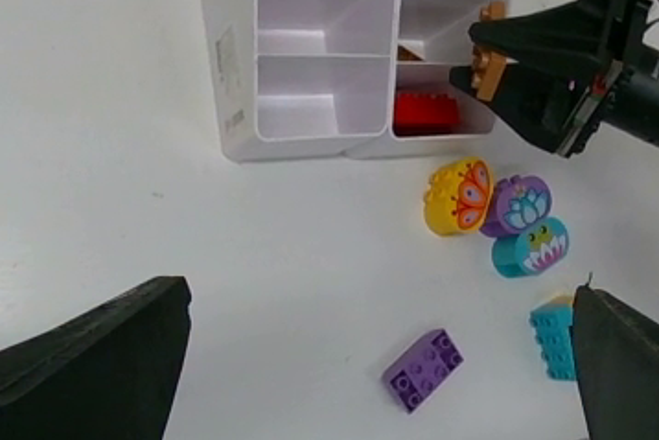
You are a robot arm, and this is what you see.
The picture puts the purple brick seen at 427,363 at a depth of 54.3 centimeters.
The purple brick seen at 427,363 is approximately 3.5 centimeters in width.
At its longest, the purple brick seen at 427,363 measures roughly 6.2 centimeters.
